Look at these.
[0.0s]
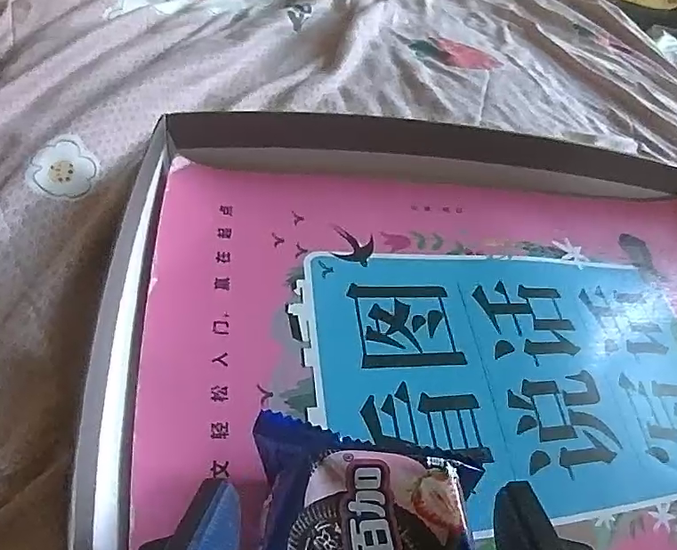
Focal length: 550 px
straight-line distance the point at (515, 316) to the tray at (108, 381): 148 mm.
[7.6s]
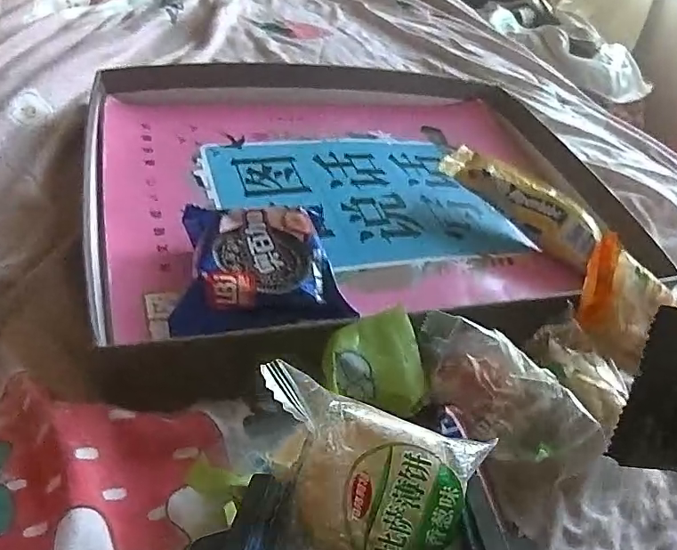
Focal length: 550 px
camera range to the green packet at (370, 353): 188 mm.
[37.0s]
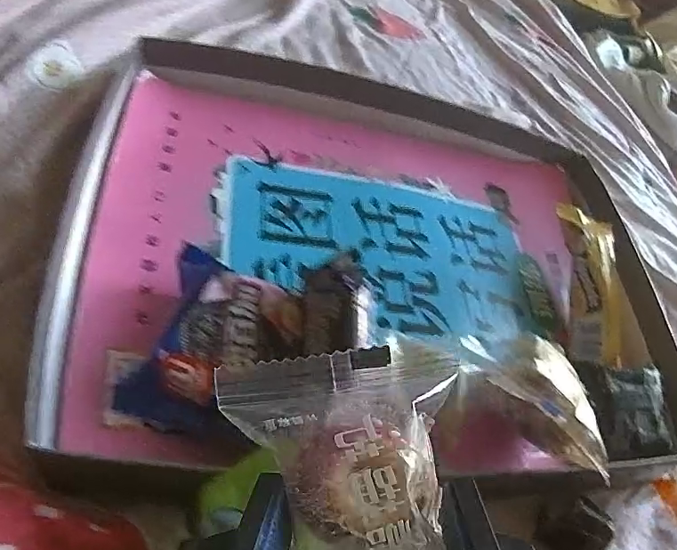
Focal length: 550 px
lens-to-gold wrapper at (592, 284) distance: 266 mm.
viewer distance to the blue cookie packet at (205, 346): 179 mm.
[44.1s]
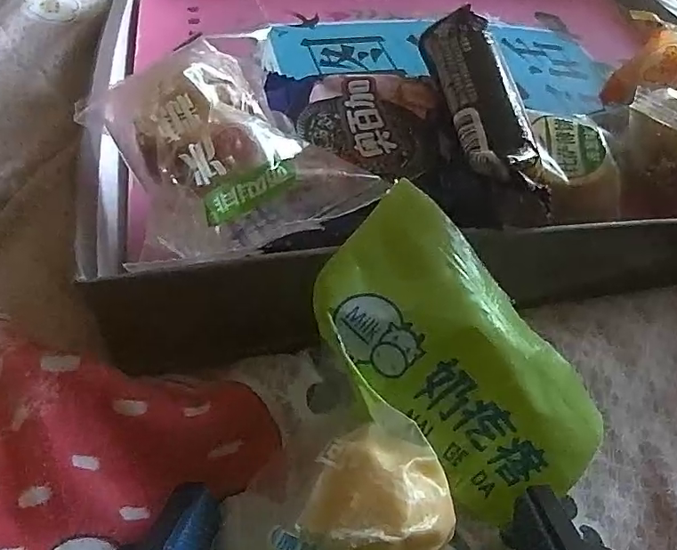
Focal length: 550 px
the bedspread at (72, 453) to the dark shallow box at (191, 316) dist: 39 mm.
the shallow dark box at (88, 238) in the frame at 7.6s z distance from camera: 208 mm.
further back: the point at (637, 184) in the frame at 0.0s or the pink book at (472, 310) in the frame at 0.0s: The point at (637, 184) in the frame at 0.0s.
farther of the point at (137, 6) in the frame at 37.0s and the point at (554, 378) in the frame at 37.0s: The point at (137, 6) in the frame at 37.0s.
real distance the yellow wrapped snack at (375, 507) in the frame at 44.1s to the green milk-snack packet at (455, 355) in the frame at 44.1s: 35 mm.
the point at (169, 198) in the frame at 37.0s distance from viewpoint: 242 mm.
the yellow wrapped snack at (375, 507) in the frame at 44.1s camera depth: 92 mm.
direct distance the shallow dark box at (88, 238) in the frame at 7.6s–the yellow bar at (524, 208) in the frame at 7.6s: 221 mm.
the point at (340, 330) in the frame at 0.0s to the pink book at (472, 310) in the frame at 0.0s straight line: 53 mm.
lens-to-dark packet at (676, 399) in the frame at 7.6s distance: 136 mm.
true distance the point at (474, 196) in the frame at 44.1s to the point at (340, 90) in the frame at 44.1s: 57 mm.
